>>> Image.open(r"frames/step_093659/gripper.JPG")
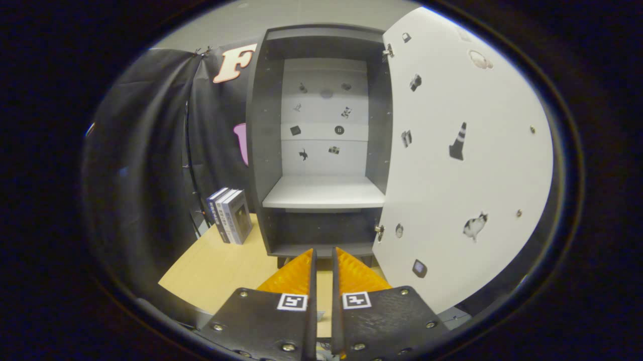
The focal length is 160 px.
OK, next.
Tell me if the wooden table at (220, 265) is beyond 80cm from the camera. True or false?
false
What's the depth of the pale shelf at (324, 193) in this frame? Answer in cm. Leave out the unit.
50.0
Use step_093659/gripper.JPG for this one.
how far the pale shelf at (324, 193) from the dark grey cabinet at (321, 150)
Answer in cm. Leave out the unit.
24.3
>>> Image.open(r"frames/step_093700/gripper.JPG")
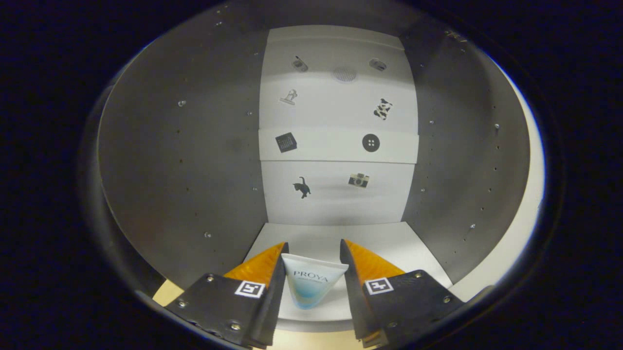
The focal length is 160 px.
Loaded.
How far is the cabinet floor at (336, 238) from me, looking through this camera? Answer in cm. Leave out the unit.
30.0
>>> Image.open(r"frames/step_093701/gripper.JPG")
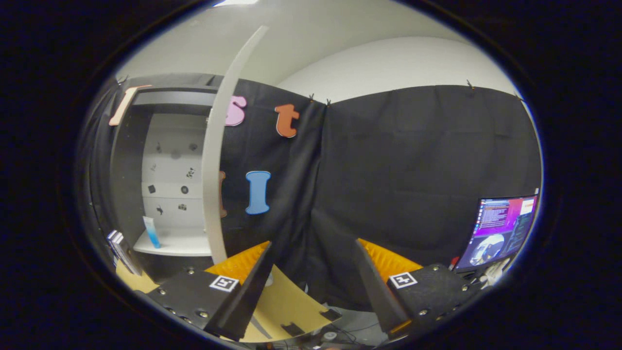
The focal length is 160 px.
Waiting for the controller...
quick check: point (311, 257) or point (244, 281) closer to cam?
point (244, 281)
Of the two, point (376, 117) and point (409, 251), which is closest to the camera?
point (409, 251)
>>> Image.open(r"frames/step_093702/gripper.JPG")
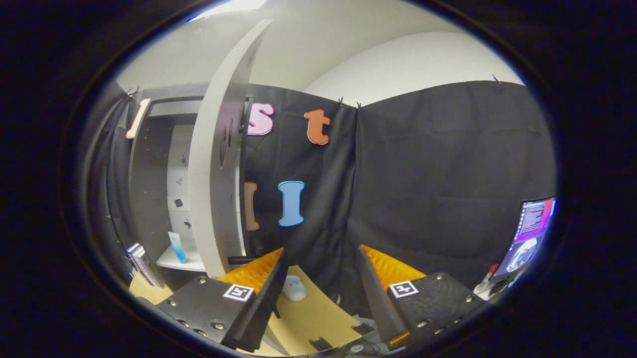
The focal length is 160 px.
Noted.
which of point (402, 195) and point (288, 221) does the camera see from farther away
point (288, 221)
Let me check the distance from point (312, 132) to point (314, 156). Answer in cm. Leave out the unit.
19.7
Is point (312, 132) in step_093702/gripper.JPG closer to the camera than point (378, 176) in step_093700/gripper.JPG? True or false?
false
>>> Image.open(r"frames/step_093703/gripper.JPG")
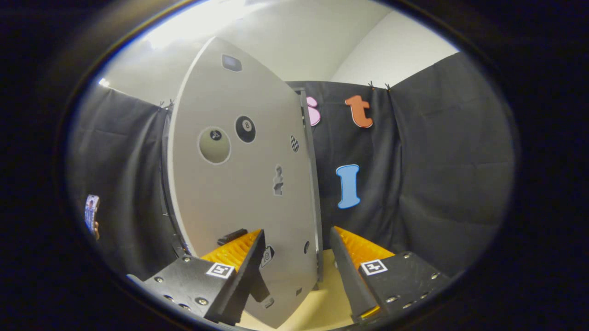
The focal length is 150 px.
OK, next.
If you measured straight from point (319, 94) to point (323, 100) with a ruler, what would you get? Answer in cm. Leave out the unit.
6.0
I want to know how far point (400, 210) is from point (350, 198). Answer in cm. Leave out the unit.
45.9
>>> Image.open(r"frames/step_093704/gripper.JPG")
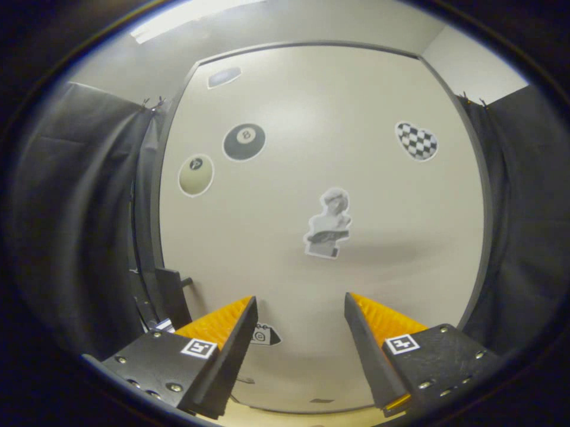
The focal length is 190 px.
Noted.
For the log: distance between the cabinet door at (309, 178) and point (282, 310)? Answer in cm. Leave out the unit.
13.6
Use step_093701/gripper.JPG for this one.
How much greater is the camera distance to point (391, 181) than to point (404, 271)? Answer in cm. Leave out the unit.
71.6
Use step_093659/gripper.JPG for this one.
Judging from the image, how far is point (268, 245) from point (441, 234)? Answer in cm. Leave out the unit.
44.2
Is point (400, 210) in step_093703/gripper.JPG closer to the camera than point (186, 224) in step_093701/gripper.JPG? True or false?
false
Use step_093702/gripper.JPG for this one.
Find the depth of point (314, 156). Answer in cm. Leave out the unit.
110.7
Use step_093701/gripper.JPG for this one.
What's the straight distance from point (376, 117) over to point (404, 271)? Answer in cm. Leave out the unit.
99.3
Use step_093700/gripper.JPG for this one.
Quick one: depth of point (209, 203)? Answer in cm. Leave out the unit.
15.7
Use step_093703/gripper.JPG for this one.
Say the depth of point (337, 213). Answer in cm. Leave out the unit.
102.1
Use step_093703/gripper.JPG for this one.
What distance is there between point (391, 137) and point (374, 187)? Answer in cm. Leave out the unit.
44.9
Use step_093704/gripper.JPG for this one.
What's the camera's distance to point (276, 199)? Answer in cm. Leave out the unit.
16.5
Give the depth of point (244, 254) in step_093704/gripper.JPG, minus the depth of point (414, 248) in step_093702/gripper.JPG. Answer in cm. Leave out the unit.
-57.0
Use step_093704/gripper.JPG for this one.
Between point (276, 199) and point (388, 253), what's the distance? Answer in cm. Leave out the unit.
10.7
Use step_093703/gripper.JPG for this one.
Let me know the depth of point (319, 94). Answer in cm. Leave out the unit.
93.4
